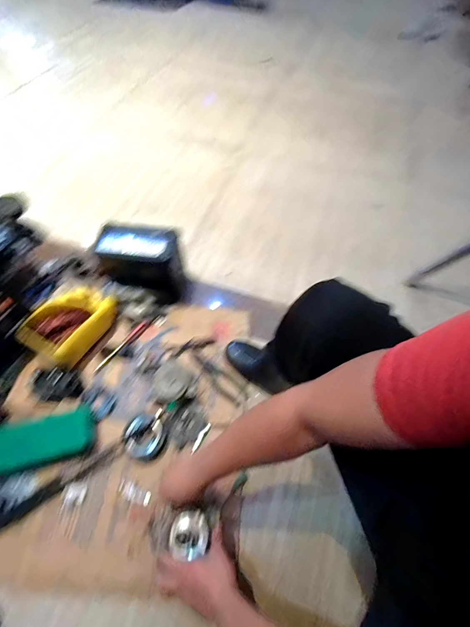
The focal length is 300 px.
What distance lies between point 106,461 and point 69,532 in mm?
147

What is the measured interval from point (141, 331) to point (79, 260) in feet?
1.261

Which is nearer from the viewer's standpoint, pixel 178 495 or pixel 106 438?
pixel 178 495

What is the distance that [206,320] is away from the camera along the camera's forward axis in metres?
0.947

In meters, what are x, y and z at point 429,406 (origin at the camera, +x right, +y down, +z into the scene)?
(0.158, 0.075, 0.243)

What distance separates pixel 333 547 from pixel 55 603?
1.940 ft

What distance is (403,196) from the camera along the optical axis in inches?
60.63

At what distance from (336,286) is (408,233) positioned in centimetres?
149.0

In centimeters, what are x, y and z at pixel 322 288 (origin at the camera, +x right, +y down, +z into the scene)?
(12.6, -3.7, 43.0)

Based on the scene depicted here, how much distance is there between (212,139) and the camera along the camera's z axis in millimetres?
1720

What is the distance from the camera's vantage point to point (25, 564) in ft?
2.042

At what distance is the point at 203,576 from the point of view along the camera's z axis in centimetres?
47.0

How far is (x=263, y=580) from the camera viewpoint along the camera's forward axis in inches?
23.51

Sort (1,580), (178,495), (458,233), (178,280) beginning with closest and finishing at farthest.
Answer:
(178,495)
(1,580)
(178,280)
(458,233)

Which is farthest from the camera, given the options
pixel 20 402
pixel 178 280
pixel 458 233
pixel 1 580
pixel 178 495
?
pixel 458 233

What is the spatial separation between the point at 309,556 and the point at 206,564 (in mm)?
282

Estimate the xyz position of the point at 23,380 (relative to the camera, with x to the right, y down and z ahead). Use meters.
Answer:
(-0.566, 0.179, 0.781)

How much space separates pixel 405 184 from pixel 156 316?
1420 millimetres

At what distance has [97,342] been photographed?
2.785 ft

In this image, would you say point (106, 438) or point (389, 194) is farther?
point (389, 194)

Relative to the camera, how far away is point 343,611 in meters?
0.587

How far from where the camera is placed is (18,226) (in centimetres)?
112.0

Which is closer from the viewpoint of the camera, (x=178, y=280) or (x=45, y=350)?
(x=45, y=350)
